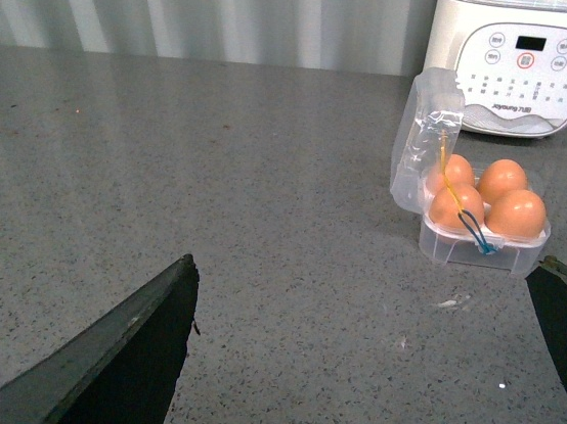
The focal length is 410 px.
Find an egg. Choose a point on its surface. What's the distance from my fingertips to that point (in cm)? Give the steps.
Where the fingertips would meet: at (363, 270), depth ≈ 10.2 cm
Egg: at (517, 215), depth ≈ 30.8 cm
Forward = object depth - fingertip depth = 30.8 - 10.2 = 20.6 cm
Right of the fingertips ≈ 13.5 cm
Down from the fingertips ≈ 0.1 cm
Straight-line distance = √(forward² + right² + down²) = √(20.6² + 13.5² + 0.1²) = 24.6 cm
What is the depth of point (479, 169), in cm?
47.3
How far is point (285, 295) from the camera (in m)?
0.29
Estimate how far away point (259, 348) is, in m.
0.26
